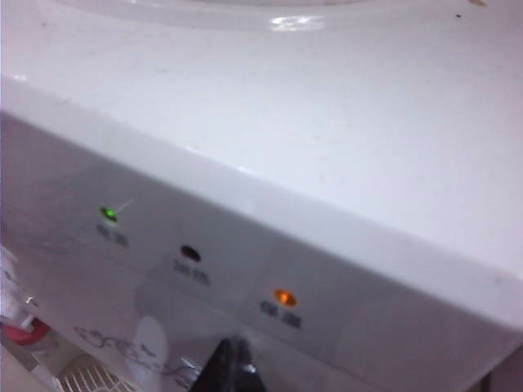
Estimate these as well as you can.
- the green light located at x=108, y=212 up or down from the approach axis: up
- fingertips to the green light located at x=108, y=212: 45mm
